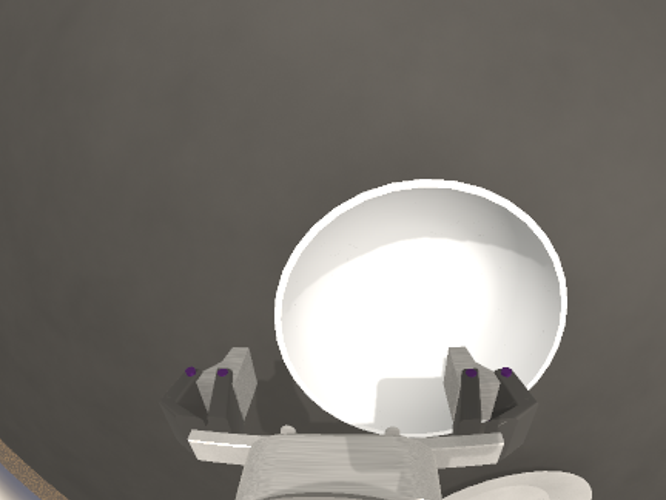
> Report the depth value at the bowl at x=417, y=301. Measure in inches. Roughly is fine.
8
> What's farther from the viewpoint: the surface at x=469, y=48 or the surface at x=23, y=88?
surface at x=23, y=88
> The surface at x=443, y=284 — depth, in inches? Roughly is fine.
7
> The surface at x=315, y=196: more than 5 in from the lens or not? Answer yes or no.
Yes
